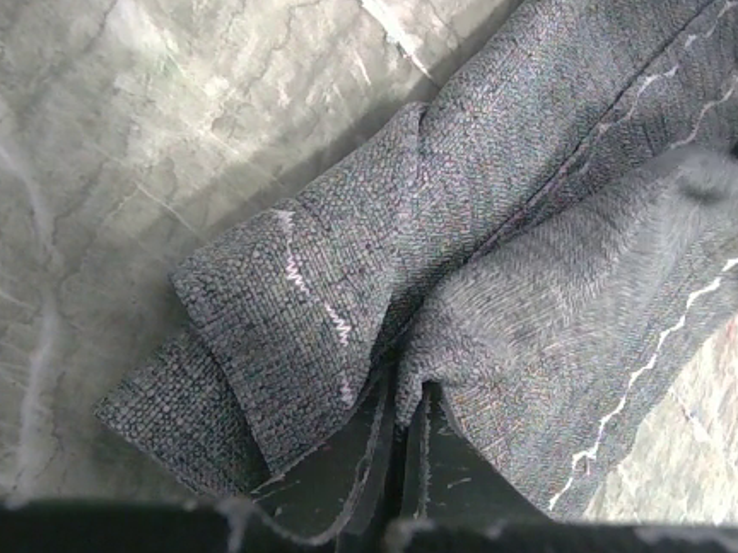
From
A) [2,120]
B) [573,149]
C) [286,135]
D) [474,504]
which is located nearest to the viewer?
[474,504]

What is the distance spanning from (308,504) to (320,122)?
0.08 m

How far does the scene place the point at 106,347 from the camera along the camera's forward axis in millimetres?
119

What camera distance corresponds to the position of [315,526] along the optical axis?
0.07 meters

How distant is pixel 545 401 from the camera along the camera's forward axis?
183 millimetres

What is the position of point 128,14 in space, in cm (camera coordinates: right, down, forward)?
(-3.8, -4.2, 11.4)

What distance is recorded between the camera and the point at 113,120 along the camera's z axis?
114mm

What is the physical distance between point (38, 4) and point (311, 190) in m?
0.05

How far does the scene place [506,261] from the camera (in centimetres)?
16.1

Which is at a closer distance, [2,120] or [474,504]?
[474,504]

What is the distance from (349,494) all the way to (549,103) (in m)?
0.12

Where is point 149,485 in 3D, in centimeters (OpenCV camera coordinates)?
(-4.1, 3.9, 12.7)

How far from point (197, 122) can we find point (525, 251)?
8.4cm

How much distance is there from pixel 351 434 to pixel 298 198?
1.85 inches

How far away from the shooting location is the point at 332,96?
0.14 metres

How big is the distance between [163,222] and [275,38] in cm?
4.1

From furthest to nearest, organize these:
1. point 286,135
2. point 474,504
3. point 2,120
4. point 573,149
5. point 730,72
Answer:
point 730,72
point 573,149
point 286,135
point 2,120
point 474,504

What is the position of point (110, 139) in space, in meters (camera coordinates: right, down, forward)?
(-0.042, -0.022, 0.115)

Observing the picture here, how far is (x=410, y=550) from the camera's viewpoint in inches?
1.25

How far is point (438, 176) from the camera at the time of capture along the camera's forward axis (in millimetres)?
149

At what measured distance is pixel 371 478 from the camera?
0.09 meters

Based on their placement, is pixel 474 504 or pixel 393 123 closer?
pixel 474 504

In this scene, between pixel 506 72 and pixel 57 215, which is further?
pixel 506 72
